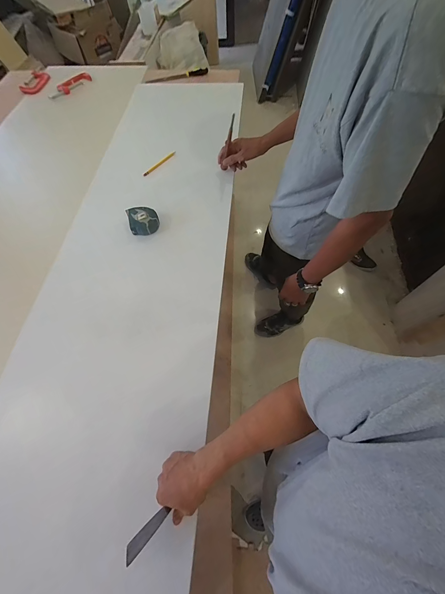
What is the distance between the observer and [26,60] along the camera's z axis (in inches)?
67.60

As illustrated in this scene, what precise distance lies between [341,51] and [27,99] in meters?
1.383

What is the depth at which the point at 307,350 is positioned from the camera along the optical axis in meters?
0.326

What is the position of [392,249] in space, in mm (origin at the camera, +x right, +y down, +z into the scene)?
(1115, -314, 1684)

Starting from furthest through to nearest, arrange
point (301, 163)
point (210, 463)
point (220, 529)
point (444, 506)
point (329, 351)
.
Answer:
point (220, 529) → point (301, 163) → point (210, 463) → point (329, 351) → point (444, 506)

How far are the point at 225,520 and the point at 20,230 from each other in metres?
1.561

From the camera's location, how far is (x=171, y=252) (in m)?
0.849

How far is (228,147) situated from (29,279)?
1029 mm

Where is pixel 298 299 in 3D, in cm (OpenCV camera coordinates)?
(24.0, 0.6, 80.6)

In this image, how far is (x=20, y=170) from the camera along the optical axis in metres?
1.161

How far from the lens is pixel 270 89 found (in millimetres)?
2307

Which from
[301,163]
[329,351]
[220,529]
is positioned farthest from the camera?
[220,529]

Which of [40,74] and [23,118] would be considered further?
[40,74]

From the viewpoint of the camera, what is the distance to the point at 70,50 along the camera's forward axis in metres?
1.783

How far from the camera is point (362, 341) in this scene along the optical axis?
146.7cm

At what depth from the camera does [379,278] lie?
5.278 ft

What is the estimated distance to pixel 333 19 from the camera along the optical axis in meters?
0.403

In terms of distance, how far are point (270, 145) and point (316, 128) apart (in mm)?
336

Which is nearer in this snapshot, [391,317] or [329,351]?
[329,351]

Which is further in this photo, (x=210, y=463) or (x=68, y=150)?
(x=68, y=150)

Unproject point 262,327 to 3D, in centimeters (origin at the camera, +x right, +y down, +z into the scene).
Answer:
(23.1, 17.7, 147.4)

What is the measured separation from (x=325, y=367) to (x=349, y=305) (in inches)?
56.58

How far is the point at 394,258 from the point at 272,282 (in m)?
0.845
